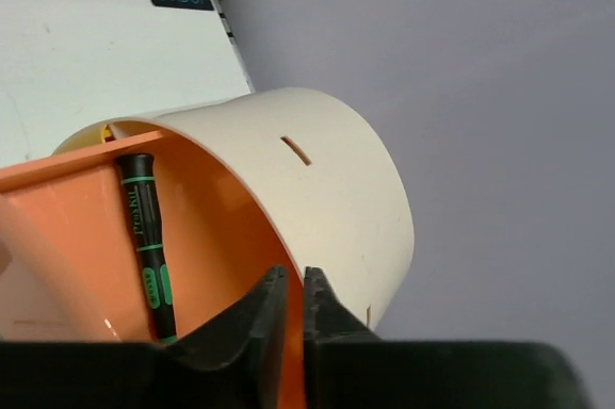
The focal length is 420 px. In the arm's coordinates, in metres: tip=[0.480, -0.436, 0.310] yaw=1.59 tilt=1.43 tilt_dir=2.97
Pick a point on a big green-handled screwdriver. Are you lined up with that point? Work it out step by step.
Big green-handled screwdriver: pixel (144, 218)
Going straight down, the gripper lands at: (132, 316)
Error right in the image ≈ -0.012 m, after correcting for the viewing angle (in raw pixels, the point is right of the landing spot)
Error up in the image ≈ 0.045 m
Image right, in the arm's axes = (cos(yaw), sin(yaw)) = (cos(1.59), sin(1.59)) = (-0.019, 1.000)
Image up, in the arm's axes = (-sin(yaw), cos(yaw)) = (-1.000, -0.019)
Move = error right * image right + error up * image up = -0.012 * (-0.019, 1.000) + 0.045 * (-1.000, -0.019) = (-0.045, -0.013) m
Target = tip + move = (0.480, -0.436) + (-0.045, -0.013) = (0.435, -0.449) m
Length of the move = sqrt((-0.045)^2 + (-0.013)^2) = 0.047 m
Lined up (within 0.02 m)? 0.047 >= 0.02, so no
